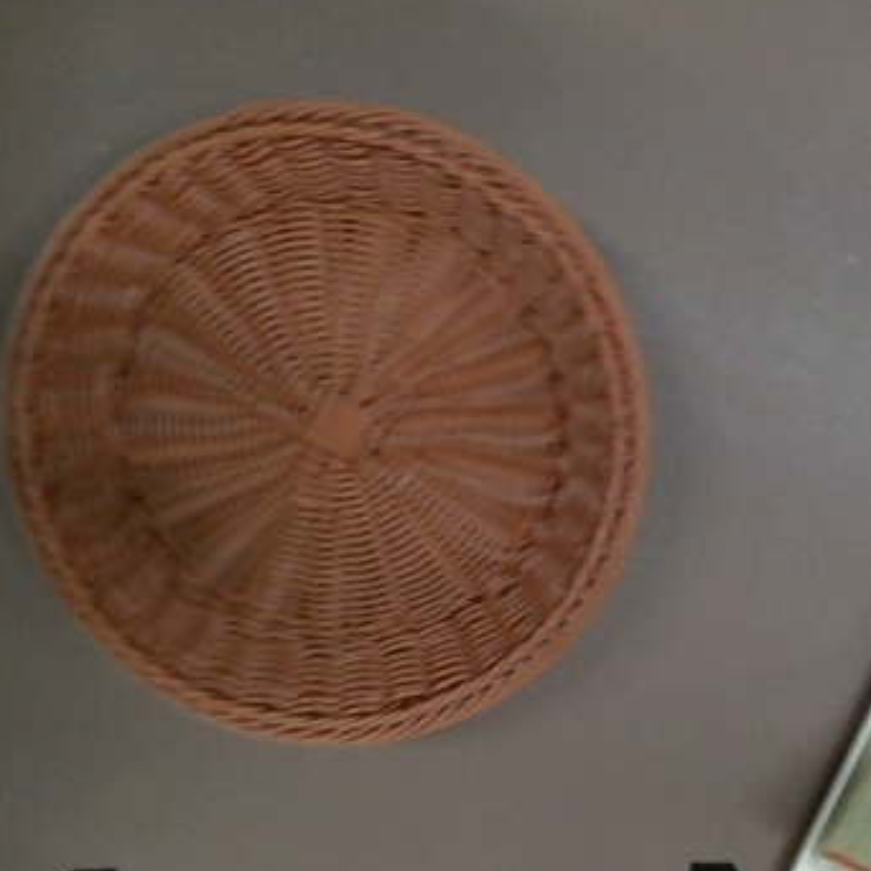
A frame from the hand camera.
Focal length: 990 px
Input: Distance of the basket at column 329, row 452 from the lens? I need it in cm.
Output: 49.0 centimetres.
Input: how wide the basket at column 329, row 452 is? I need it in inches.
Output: 11.5 inches.
